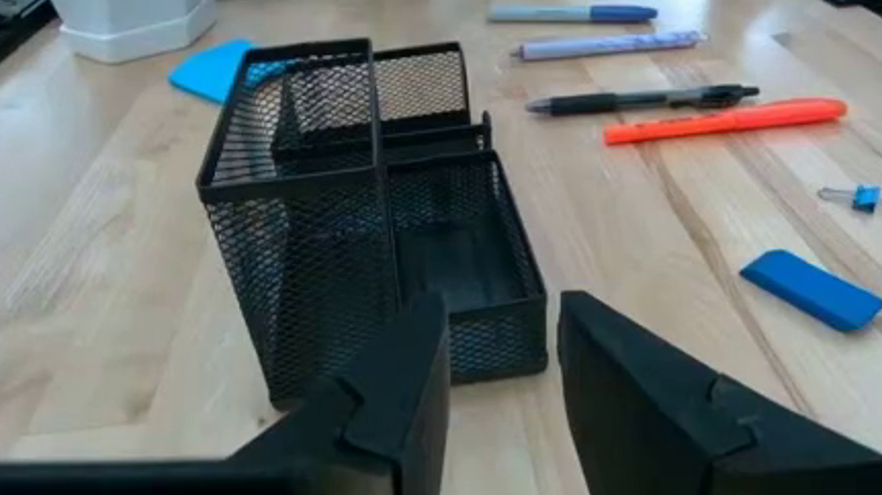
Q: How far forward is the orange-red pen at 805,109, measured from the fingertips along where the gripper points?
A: The orange-red pen at 805,109 lies ahead of the gripper tips, along the gripper axis, by 29.9 cm.
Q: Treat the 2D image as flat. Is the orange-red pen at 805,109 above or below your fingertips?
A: In the 2D image, the orange-red pen at 805,109 is above the fingertips.
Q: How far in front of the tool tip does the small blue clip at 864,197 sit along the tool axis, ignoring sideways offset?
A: The along-axis distance from the fingertips to the small blue clip at 864,197 works out to 21.8 cm.
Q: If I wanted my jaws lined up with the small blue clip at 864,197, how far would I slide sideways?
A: The TCP must translate sideways to align with the small blue clip at 864,197, by 20.7 cm to the right.
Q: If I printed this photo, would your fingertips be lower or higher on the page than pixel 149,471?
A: In the photo, the fingertips appear higher than pixel 149,471.
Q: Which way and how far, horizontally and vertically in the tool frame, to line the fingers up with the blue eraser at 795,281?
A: In the gripper's frame, pointing the fingers straight at the blue eraser at 795,281 calls for a shift of 14.6 cm to the right and 7.6 cm down.
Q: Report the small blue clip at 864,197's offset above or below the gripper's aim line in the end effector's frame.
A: The TCP, moving up or down in gripper coordinates to center on the small blue clip at 864,197, needs to go 5.9 cm down.
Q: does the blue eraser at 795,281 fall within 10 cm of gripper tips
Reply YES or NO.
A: NO
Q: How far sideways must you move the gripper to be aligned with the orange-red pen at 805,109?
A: To line the gripper up with the orange-red pen at 805,109, it needs to move 21.4 cm to the right.
